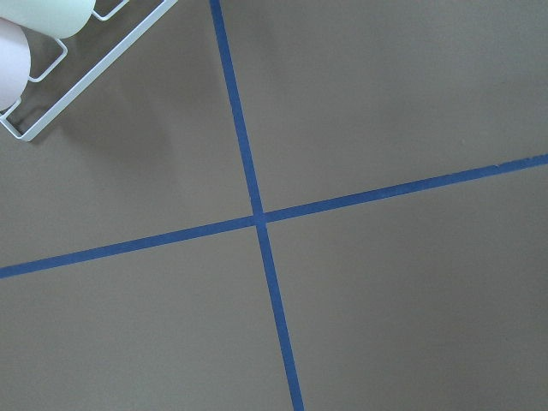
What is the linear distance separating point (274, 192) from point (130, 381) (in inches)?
8.83

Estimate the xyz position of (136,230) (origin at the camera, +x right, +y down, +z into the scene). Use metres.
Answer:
(-0.130, 0.022, 0.377)

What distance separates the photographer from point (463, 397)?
14.73 inches

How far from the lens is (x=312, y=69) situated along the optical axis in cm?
37.9

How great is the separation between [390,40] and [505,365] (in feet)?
1.072

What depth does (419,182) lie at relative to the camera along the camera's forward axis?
37.7 centimetres

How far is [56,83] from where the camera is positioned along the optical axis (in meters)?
0.377

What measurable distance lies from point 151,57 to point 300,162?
17.3 cm

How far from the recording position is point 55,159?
37.8 cm

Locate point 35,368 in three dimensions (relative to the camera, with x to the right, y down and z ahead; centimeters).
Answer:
(-22.6, 15.2, 37.6)

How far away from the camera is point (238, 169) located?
37.8 centimetres

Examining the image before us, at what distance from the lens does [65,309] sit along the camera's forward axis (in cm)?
37.6

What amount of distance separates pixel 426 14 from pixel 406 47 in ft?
0.123

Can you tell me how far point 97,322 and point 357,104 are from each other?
0.322 m

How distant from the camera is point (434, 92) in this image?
0.379 meters

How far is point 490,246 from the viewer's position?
1.235 ft

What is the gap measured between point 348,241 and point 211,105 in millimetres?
183

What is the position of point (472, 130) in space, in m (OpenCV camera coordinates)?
(0.188, -0.073, 0.378)
